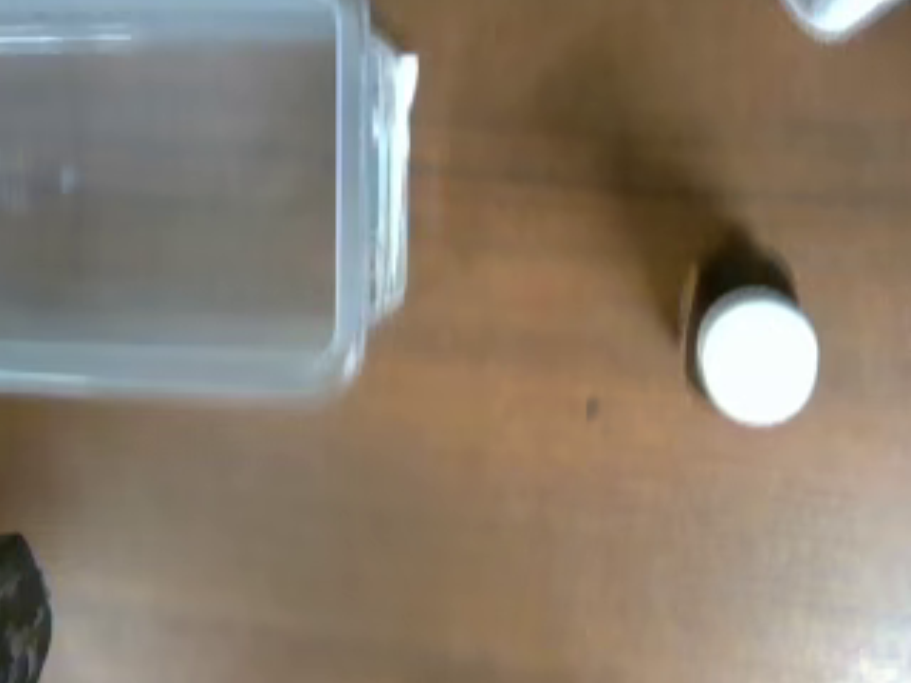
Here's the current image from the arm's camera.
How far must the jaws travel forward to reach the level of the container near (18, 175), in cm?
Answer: 30.2
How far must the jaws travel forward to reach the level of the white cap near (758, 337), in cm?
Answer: 13.8
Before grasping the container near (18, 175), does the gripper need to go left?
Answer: Yes.
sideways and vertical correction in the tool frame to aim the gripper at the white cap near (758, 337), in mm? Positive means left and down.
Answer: (-70, 50)
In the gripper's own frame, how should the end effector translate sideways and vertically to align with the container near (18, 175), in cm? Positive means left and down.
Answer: (20.5, 6.6)
